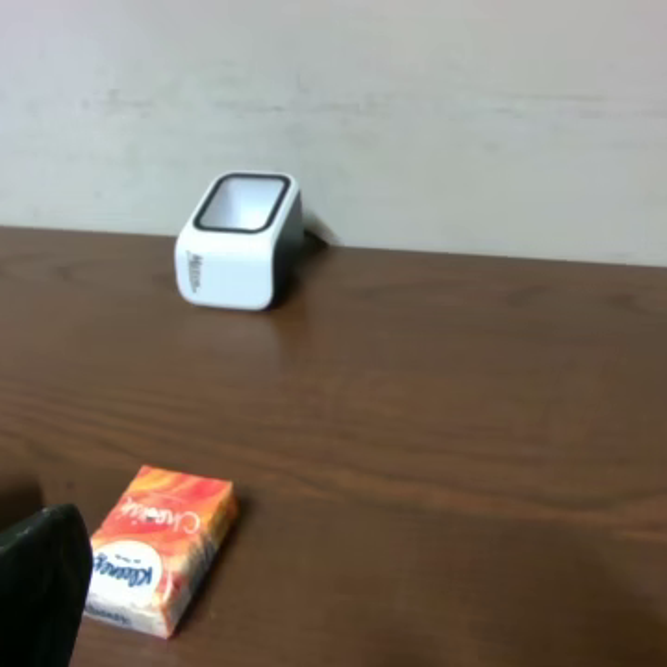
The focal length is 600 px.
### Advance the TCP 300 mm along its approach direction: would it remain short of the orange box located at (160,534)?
No.

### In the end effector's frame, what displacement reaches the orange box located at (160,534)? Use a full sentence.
Using the gripper's own axes, the move from the fingertips to the orange box located at (160,534) is 103 mm left, 127 mm down and 137 mm forward.

